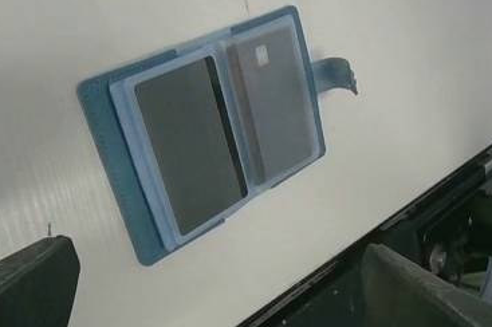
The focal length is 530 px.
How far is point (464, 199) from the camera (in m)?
0.514
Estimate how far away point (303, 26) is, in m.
0.341
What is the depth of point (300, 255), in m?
0.370
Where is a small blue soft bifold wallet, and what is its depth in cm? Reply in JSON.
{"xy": [208, 121], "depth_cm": 28.8}
